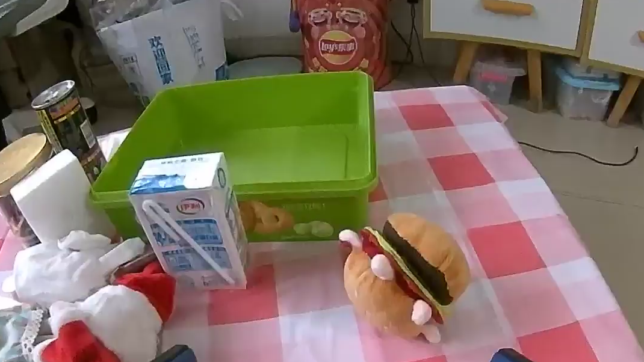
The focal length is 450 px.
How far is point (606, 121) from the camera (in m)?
1.040
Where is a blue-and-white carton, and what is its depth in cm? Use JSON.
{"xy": [194, 192], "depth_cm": 27.7}
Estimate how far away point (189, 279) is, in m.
0.339
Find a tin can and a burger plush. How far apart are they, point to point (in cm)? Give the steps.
Tin can: at (63, 118), depth ~ 38.3 cm
Burger plush: at (404, 273), depth ~ 25.8 cm
Offset in the image plane ~ 35.5 cm
Depth offset = 38.3 - 25.8 = 12.5 cm
Straight-line distance = sqrt(offset in the image plane**2 + depth offset**2) = sqrt(35.5**2 + 12.5**2) = 37.6 cm
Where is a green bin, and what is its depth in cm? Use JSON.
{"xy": [297, 138], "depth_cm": 49.4}
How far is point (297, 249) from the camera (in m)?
0.373
